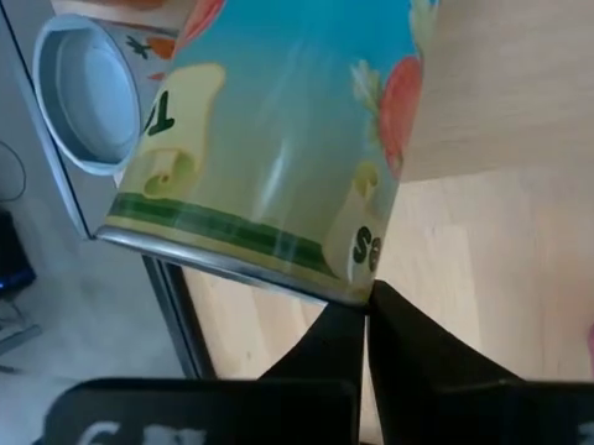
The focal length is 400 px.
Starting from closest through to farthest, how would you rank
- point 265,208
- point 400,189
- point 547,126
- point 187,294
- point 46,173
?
point 265,208 → point 547,126 → point 400,189 → point 187,294 → point 46,173

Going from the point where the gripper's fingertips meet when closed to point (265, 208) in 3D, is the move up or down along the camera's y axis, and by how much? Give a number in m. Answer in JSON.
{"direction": "up", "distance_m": 0.023}

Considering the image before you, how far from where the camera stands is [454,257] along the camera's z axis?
1.055 feet

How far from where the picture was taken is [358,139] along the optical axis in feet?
0.293

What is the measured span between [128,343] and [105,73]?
2.509m

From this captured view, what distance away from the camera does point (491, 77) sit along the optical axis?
14.7 centimetres

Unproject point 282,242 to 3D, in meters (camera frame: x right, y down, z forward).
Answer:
(-0.003, 0.004, 0.081)

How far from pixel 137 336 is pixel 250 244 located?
2495mm

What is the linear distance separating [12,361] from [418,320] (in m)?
4.079

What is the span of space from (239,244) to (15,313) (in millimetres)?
3639

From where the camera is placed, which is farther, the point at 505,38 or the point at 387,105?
the point at 505,38

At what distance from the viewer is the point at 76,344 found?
270.3 cm

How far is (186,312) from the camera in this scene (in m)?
0.507

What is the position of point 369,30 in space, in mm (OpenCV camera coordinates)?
(17, -44, 90)

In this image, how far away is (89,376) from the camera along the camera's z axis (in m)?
2.743

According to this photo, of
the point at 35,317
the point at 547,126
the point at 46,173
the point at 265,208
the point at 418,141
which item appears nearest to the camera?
the point at 265,208

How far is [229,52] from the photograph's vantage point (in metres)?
0.087

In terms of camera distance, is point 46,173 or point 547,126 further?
point 46,173

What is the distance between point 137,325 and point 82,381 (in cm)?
93.2

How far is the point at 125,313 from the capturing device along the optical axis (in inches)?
90.86

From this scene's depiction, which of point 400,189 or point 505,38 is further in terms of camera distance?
point 400,189

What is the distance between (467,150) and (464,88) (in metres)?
0.024

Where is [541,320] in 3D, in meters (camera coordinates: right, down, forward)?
(0.193, 0.078, 0.301)

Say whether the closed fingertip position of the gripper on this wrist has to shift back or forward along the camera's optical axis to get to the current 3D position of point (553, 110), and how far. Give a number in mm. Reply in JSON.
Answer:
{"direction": "forward", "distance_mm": 30}

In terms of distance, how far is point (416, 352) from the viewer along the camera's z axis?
65 millimetres

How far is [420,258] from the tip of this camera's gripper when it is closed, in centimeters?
24.6

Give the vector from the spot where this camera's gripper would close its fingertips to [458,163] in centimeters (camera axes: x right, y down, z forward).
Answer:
(4.9, -4.4, 5.2)
